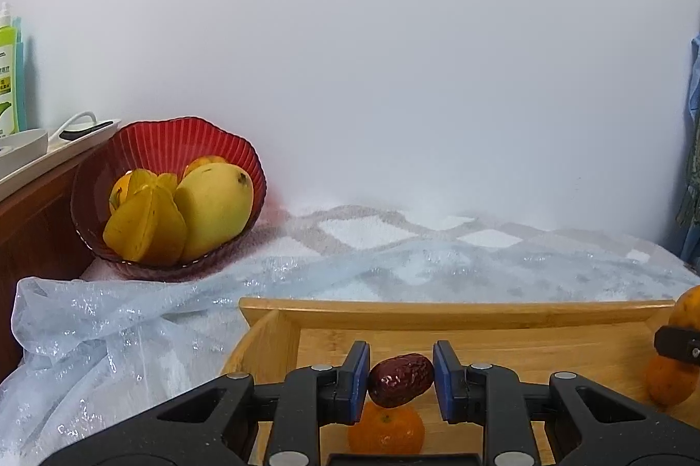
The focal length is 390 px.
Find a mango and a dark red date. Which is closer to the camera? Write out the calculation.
Mango: at (215, 207), depth ≈ 31.0 cm
Dark red date: at (400, 380), depth ≈ 13.2 cm
Depths: 13.2 < 31.0
Closer to the camera: dark red date
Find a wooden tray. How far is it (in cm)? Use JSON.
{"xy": [458, 314], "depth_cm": 27.0}
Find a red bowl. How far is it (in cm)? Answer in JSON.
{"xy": [200, 135], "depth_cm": 40.1}
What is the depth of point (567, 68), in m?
0.479
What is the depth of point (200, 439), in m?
0.061
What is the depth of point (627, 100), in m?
0.512
